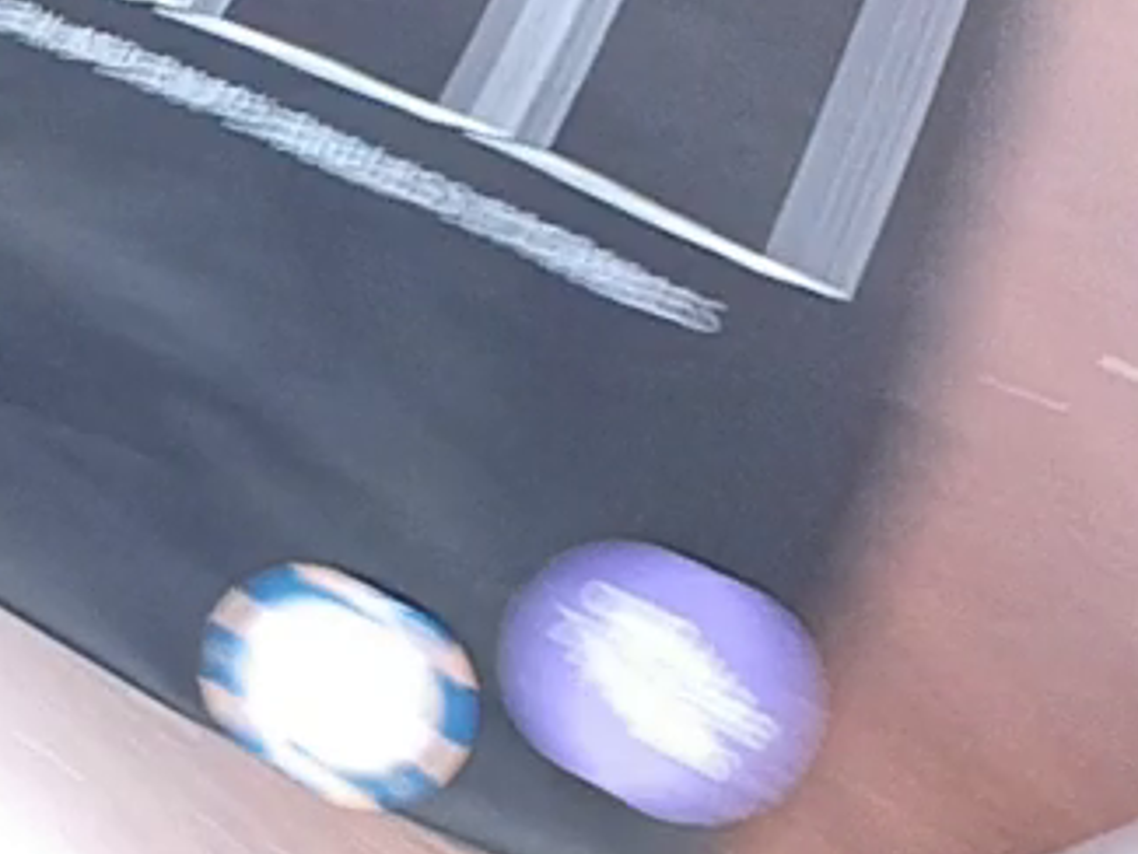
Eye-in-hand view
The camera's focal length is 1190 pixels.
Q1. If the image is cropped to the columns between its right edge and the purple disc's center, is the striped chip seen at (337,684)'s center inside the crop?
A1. no

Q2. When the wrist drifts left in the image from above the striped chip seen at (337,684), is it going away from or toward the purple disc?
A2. away from

